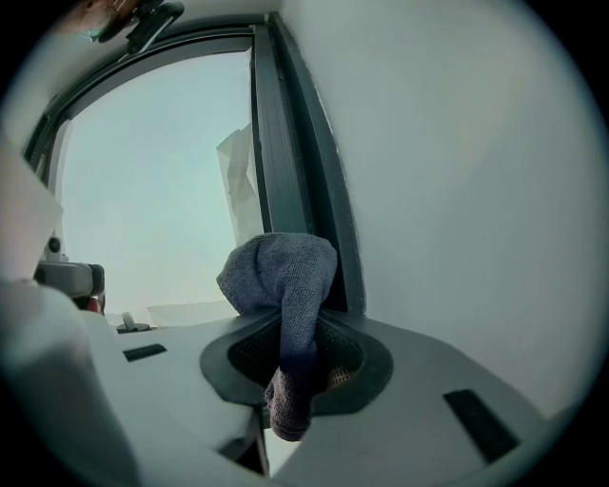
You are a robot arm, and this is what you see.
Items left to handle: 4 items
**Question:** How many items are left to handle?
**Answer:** 4 items

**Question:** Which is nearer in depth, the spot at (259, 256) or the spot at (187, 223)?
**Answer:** spot at (259, 256)

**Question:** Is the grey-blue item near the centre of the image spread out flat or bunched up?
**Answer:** Bunched up

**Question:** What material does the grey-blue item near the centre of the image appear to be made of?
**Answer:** Knitted fabric

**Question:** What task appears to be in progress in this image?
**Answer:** Handling a sock-like item

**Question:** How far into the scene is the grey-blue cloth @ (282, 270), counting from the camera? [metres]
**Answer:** 0.100

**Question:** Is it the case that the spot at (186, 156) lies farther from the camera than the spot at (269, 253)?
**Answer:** Yes

